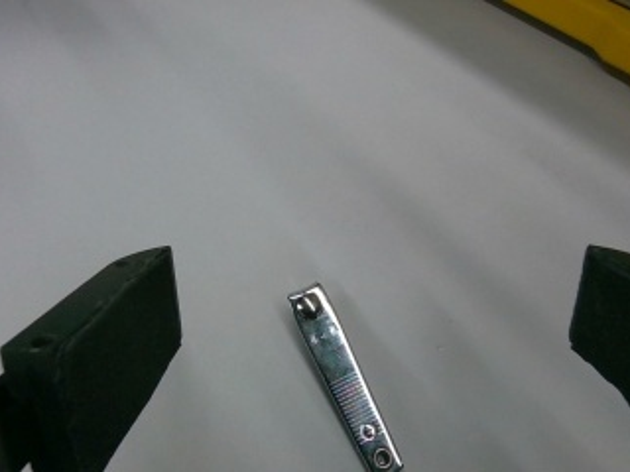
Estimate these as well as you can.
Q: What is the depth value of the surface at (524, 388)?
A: 12.1 cm
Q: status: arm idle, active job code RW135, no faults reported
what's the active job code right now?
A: it's RW135
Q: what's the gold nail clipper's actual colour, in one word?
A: silver
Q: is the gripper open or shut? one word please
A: open
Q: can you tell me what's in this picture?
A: a silver nail clipper lies on a plain light grey surface between two dark gripper fingers, with part of something yellow and black in the top right corner.
